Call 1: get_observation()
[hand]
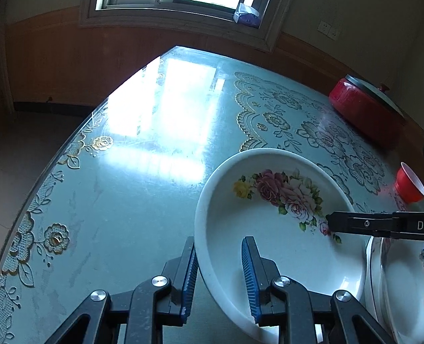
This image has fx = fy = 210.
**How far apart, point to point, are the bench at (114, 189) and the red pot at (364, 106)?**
Around 68.3 cm.

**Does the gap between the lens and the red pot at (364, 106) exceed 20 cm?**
Yes

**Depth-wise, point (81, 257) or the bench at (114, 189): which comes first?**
Point (81, 257) is nearer.

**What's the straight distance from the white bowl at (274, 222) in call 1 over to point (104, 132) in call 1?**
The distance is about 22.2 cm.

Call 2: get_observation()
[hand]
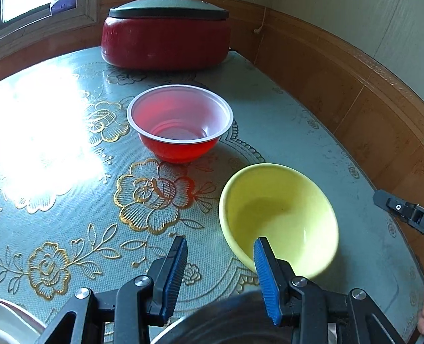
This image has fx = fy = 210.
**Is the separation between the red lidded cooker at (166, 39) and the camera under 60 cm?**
Yes

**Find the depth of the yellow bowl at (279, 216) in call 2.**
About 20.8 cm from the camera.

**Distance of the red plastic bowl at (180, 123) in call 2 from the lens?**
I'd estimate 26.6 cm.

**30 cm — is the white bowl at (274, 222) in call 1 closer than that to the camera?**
Yes

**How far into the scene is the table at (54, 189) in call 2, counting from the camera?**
Looks like 18.6 cm.

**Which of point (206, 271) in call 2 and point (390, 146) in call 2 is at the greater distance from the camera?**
That's point (390, 146) in call 2.

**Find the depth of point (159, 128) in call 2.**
The depth is 25.6 cm.

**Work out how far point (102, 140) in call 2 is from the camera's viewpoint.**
Looks like 24.5 cm.

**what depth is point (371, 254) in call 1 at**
Depth: 15.3 cm.

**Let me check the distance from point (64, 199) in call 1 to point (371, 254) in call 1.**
Around 31.3 cm, point to point.

